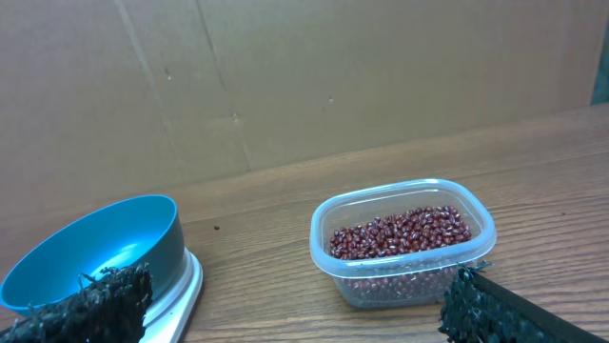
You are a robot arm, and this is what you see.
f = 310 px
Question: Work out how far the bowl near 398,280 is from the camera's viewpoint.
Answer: 25.4 cm

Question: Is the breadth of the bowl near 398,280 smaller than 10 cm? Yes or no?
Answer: No

